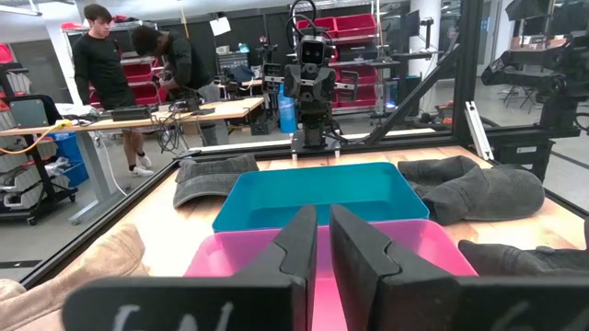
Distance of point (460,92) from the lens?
approximately 72.9 cm
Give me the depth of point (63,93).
approximately 447.6 cm
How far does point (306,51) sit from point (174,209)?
approximately 40.8 cm
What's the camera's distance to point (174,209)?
approximately 58.5 cm
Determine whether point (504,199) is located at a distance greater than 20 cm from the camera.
yes
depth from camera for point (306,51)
approximately 59.0 cm
